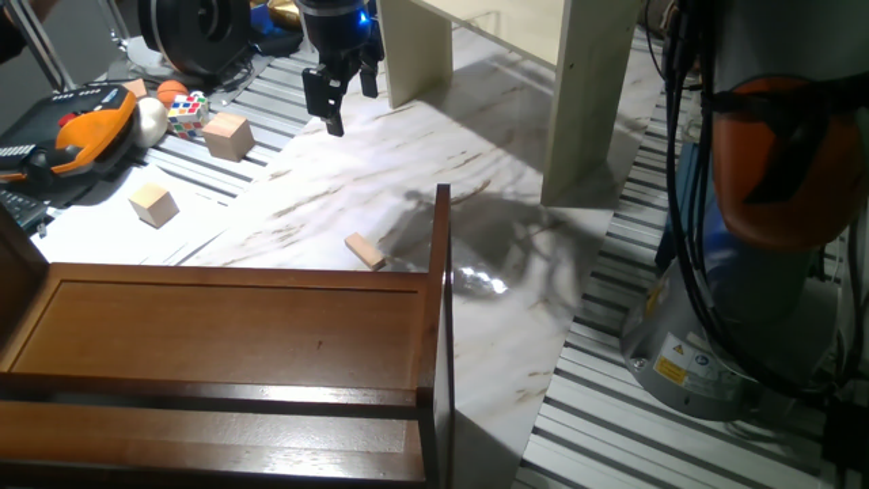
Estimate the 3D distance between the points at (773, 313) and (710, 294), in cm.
6.3
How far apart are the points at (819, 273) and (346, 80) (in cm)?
57.5
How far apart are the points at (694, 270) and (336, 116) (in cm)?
46.3
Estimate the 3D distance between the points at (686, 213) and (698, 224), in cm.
3.0
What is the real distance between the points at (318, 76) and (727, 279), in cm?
50.6
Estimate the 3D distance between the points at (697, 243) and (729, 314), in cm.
8.3
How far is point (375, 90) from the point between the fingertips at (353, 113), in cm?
4.6
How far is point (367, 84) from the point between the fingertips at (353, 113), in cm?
4.7
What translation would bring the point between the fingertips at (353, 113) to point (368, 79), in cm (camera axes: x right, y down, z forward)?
2.0, -4.7, 0.4
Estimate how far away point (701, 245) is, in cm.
68.7
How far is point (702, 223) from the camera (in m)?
0.693
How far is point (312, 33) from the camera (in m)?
0.726
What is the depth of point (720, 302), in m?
0.666
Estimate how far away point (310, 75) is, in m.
0.731
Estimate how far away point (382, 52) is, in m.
0.836
